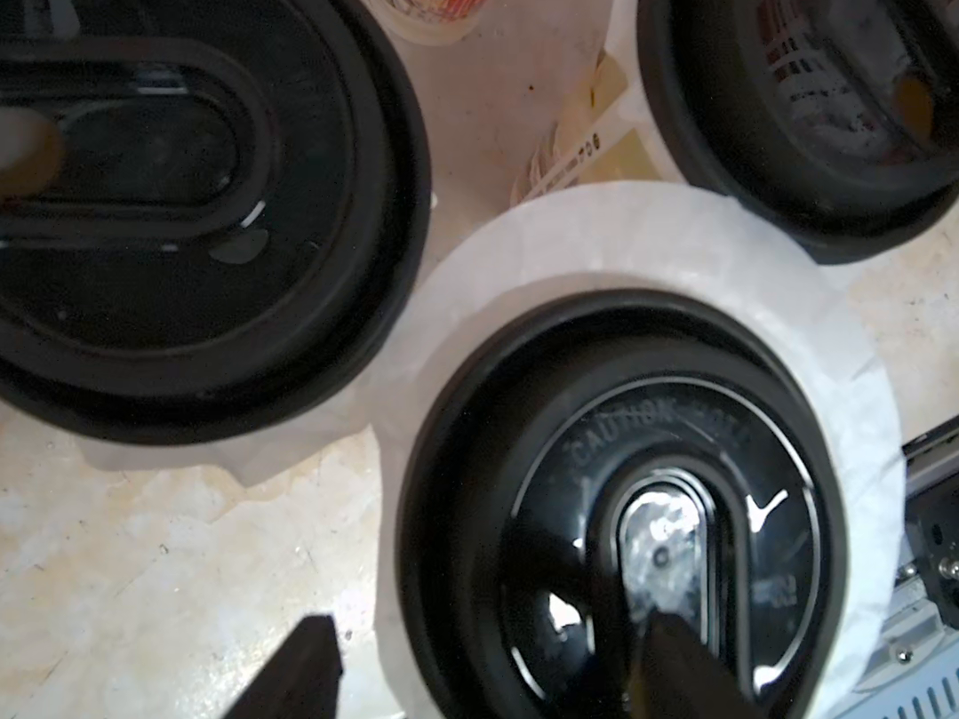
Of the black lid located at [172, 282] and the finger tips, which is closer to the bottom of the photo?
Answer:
the finger tips
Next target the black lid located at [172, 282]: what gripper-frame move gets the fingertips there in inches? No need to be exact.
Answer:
2 in to the left, 2 in up, 1 in forward
